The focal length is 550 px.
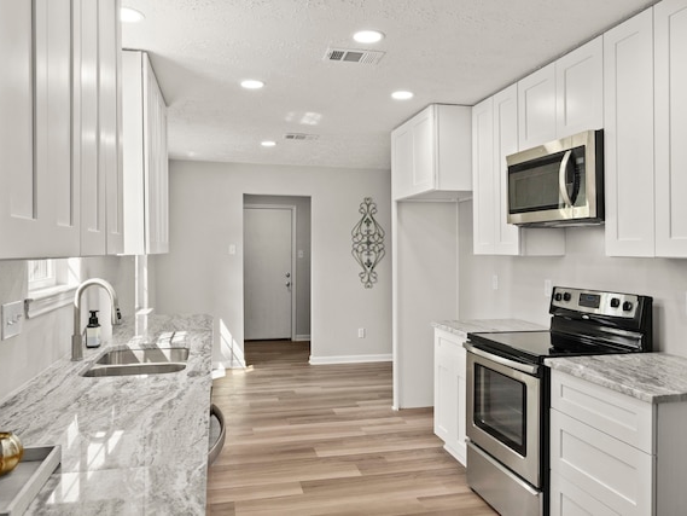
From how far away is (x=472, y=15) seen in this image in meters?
2.42

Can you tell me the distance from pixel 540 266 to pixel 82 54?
3031mm

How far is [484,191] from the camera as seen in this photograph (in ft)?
12.1

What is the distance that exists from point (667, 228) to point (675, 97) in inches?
20.5

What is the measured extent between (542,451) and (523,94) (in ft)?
6.52

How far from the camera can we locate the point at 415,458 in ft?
11.9

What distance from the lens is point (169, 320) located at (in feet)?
12.8

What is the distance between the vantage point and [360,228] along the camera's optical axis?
675cm

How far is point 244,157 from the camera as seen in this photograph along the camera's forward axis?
6074 mm

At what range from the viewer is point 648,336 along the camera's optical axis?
2562mm

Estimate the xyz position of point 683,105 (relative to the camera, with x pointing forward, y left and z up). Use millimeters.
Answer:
(2126, -1324, 591)

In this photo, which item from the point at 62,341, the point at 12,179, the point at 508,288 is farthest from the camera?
the point at 508,288

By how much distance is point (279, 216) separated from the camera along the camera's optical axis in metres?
8.07

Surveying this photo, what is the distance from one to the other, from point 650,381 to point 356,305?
4773mm

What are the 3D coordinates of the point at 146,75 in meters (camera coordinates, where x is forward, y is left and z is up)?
(2.80, 1.00, 0.92)

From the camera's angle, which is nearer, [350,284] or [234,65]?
[234,65]

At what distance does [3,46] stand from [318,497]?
2.83m

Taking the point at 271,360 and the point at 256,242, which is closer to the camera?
the point at 271,360

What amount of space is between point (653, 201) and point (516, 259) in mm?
1662

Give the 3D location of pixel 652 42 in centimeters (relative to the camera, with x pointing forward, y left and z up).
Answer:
(227, -128, 89)

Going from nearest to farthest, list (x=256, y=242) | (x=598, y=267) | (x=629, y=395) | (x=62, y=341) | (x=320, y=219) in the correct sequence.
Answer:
(x=629, y=395), (x=62, y=341), (x=598, y=267), (x=320, y=219), (x=256, y=242)

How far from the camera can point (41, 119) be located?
95cm

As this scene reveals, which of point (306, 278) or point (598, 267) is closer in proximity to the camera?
point (598, 267)
